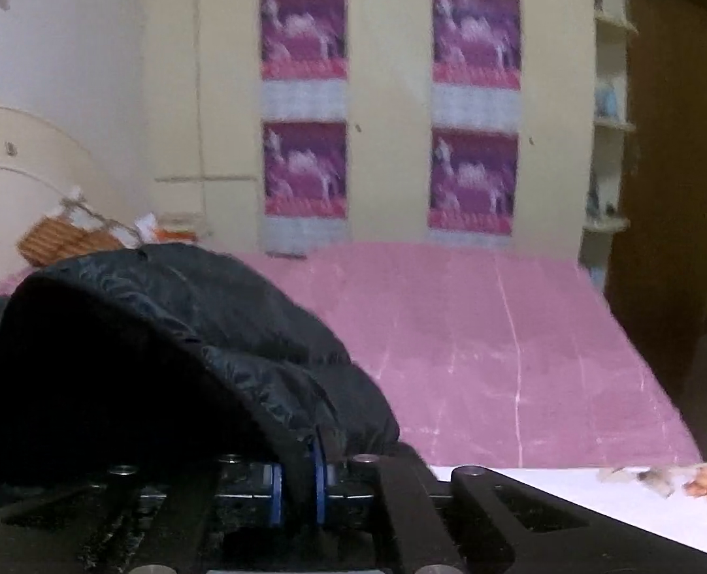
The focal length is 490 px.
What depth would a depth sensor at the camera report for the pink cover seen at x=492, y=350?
around 105 cm
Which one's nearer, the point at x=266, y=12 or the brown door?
the point at x=266, y=12
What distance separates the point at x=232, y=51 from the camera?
around 195 cm
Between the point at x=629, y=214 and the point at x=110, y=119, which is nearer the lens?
the point at x=110, y=119
